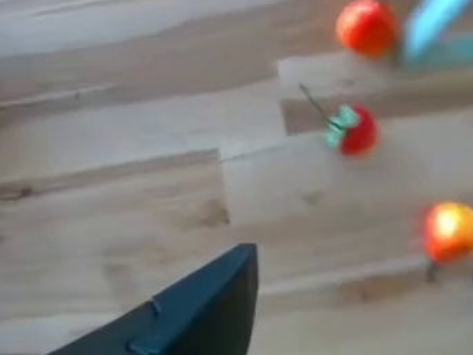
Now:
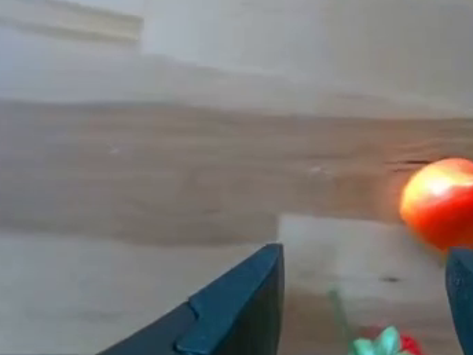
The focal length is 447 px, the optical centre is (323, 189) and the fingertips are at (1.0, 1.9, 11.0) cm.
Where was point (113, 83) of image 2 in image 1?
[171, 15]
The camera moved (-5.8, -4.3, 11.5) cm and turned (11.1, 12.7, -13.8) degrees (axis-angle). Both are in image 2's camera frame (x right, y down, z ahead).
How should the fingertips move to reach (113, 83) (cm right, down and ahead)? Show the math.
Match in image 1: (171, 15)
Lens distortion: small
Without the rotation = (171, 15) rotated by (-11.1, -12.7, 13.8) degrees = (104, 54)
Parallax in y = 54 − 83 = -29 px
Pixels from centre = 54 − 189 = -135 px
Depth = (focal length × move down − pixels from centre × move ahead) / parallax = (447 × (-4.3) − (-135) × 11.5) / (-29) = (-1922.1 − (-1552.5)) / (-29) = -369.6 / (-29) = 12.7 cm
Right of the camera = (x − centre x) × depth / focal length = (113 − 323) × 12.7 / 447 = -6.0 cm
Down from the camera = (y − centre y) × depth / focal length = (83 − 189) × 12.7 / 447 = -3.0 cm
Offset = (right, down, depth) − fingertips = (-6.0, -3.0, 12.7) − (1.0, 1.9, 11.0) = (-7.0, -4.9, 1.7) cm
Between the fingers? no
